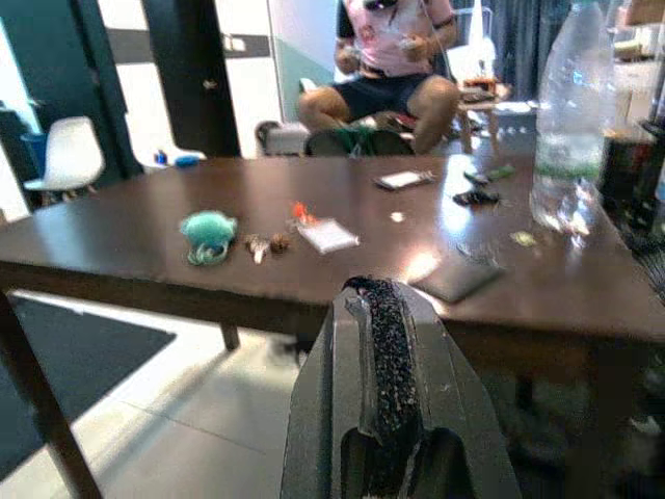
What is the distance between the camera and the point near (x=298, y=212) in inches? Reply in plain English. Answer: The depth at the point near (x=298, y=212) is 26.9 inches.
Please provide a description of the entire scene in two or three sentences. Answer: A dark table in an indoor room holds an assortment of small items, including a teal rounded object, flat pale pieces and a clear plastic bottle. Behind it, a person in a pink top and dark shorts is seated with the head out of view, and white chairs stand to the left. A grey gripper with a dark, speckled strip extends into the foreground.
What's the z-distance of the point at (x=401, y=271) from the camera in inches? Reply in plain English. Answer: The camera sees the point at (x=401, y=271) at a depth of 18.8 inches.
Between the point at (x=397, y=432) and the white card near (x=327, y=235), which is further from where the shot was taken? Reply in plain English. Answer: When the white card near (x=327, y=235) and the point at (x=397, y=432) are compared by camera distance, the farther is the white card near (x=327, y=235).
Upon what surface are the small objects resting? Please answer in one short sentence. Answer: They are resting on a dark brown table.
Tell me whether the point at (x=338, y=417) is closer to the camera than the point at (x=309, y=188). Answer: yes
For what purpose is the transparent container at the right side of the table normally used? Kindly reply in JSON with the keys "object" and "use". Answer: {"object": "clear plastic bottle", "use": "holding drinking water or another beverage"}
